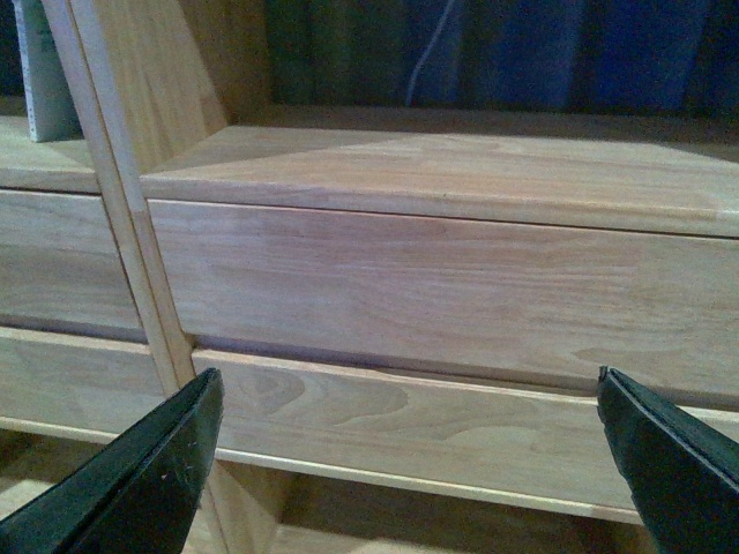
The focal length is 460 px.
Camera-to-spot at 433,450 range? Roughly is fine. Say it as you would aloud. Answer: Forty-six centimetres.
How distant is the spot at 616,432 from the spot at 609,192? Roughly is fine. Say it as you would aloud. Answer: Twenty-seven centimetres.
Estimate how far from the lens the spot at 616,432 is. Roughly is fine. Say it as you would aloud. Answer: Nine centimetres.
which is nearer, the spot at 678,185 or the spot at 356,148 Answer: The spot at 678,185.
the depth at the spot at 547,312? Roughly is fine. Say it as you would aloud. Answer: Thirty-five centimetres.
